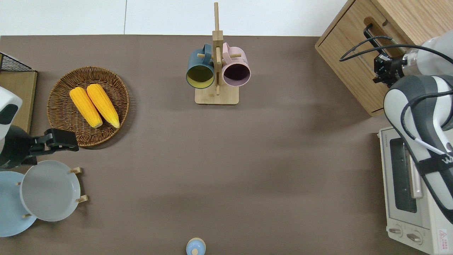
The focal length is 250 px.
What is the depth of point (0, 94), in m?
0.343
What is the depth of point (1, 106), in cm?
33.7
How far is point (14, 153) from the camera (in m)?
0.380
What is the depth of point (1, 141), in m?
0.348
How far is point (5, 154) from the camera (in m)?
0.365
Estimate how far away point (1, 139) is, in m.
0.346
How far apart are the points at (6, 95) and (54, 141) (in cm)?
10.7
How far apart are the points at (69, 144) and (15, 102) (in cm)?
13.2
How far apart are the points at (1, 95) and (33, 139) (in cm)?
10.0
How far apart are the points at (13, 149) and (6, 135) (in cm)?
2.3
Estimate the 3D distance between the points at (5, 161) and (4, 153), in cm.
1.5
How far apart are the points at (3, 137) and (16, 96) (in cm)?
6.1
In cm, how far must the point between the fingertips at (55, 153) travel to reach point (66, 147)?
7.2
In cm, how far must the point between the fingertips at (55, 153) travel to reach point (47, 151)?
8.1
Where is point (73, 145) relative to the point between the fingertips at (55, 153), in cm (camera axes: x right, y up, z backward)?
6.8, 2.0, 4.9
